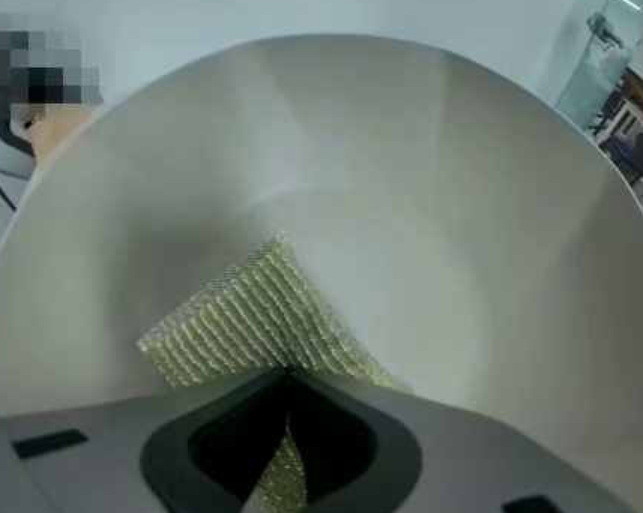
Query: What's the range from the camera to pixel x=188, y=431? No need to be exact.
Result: Maybe 2 in.
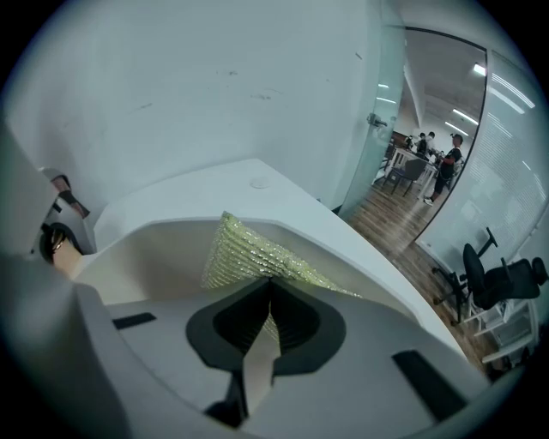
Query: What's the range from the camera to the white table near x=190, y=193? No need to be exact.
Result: Maybe 12 in.
